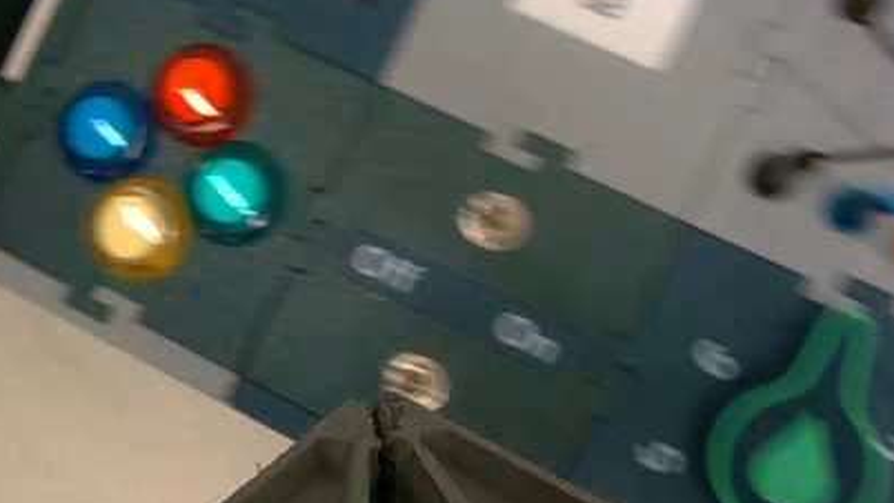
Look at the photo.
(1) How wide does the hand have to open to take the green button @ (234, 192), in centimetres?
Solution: 2.8 centimetres
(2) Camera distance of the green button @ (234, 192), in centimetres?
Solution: 28.9 centimetres
